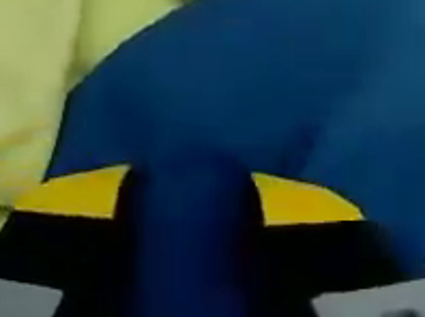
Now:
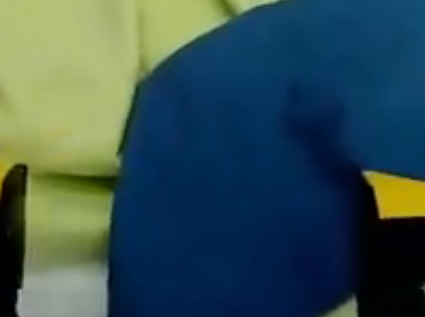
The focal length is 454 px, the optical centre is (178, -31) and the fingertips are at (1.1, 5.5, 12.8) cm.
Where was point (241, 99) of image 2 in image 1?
[193, 103]
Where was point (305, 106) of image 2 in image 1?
[268, 109]
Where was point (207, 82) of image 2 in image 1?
[153, 83]
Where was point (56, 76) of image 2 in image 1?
out of view
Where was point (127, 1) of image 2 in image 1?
out of view
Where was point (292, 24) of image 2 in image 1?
[253, 9]
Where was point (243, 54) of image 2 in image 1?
[195, 47]
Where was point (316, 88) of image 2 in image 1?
[281, 87]
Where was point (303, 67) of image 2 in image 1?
[266, 60]
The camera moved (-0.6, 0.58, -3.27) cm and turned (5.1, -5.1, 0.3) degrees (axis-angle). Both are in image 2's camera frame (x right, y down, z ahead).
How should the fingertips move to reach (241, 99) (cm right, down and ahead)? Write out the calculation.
In image 1: (193, 103)
Lens distortion: small
With the camera's turn undone = (193, 103) rotated by (-5.1, 5.1, -0.3) degrees = (236, 149)
Shift in y = 149 - 99 = 50 px
Pixels from centre = 149 - (-31) = 180 px
Depth = (focal length * move down - pixels from centre * move ahead) / shift = (454 * 0.58 - 180 * (-3.27)) / 50 = (263.32 - (-588.6)) / 50 = 851.92 / 50 = 17.0 cm
Right of the camera: about 2.4 cm
Down from the camera: about 5.1 cm
Offset = (right, down, depth) - fingertips = (2.4, 5.1, 17.0) - (1.1, 5.5, 12.8) = (1.3, -0.4, 4.2) cm
Between the fingers? no
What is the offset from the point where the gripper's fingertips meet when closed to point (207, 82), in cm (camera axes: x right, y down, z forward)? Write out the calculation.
In image 1: (153, 83)
Lens distortion: small
With the camera's turn undone = (153, 83) rotated by (-5.1, 5.1, -0.3) degrees = (194, 127)
Shift in y = 127 - 82 = 45 px
Pixels from centre = 127 - (-31) = 158 px
Depth = (focal length * move down - pixels from centre * move ahead) / shift = (454 * 0.58 - 158 * (-3.27)) / 45 = (263.32 - (-516.66)) / 45 = 779.98 / 45 = 17.3 cm
Right of the camera = (x - centre x) * depth / focal length = (207 - 178) * 17.3 / 454 = 1.1 cm
Down from the camera = (y - centre y) * depth / focal length = (82 - (-31)) * 17.3 / 454 = 4.3 cm
Offset = (right, down, depth) - fingertips = (1.1, 4.3, 17.3) - (1.1, 5.5, 12.8) = (0.0, -1.2, 4.5) cm
Between the fingers? no
